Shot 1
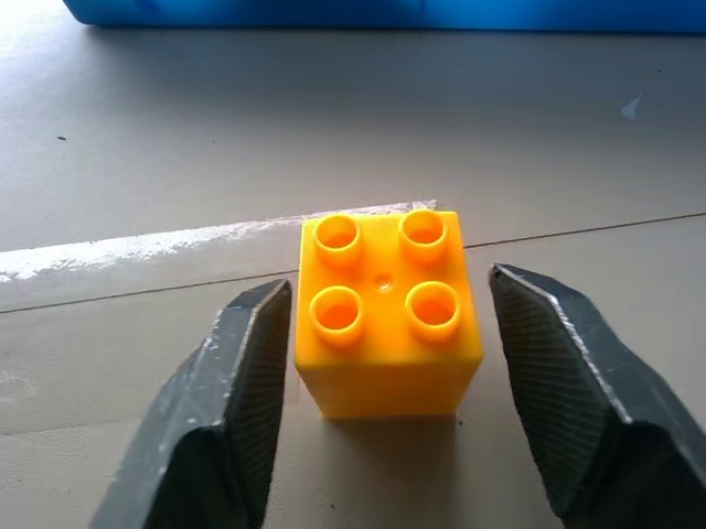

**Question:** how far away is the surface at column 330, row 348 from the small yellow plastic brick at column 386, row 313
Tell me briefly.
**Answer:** Estimated: 1.3 cm.

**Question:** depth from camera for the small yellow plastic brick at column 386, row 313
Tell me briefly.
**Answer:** The camera is 8.3 cm from the small yellow plastic brick at column 386, row 313.

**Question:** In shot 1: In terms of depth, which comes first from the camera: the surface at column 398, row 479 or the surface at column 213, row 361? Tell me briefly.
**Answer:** Pretty sure it's the surface at column 213, row 361.

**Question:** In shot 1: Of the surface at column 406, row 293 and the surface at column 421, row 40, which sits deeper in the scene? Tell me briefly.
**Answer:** The farther one is the surface at column 421, row 40.

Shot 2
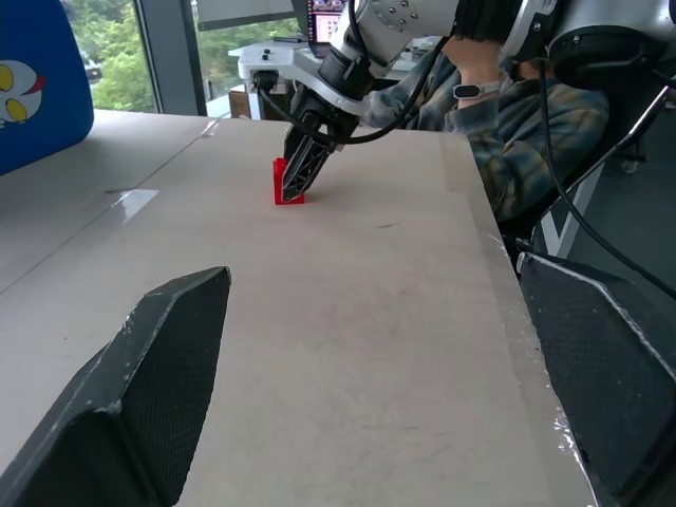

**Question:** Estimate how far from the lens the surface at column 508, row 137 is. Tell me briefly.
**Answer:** Its depth is about 86.4 cm.

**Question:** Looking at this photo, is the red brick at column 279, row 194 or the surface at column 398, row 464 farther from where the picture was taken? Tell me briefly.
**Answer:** The red brick at column 279, row 194 is the more distant one.

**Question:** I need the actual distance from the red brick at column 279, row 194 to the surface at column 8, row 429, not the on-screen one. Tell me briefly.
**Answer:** Around 26.5 cm.

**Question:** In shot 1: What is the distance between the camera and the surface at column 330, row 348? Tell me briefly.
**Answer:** Depth: 7.8 cm.

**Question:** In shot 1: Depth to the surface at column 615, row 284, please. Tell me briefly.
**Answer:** 11.8 cm or so.

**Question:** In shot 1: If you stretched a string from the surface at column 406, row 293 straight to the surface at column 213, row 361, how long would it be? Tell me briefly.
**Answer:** It comes to 3.7 cm.

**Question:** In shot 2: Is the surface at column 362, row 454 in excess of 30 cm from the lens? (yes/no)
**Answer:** No.

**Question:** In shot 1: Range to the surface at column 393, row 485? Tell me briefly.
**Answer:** 9.6 cm.

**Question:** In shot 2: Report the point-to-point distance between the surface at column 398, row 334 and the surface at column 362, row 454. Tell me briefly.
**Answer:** Straight line: 8.5 cm.

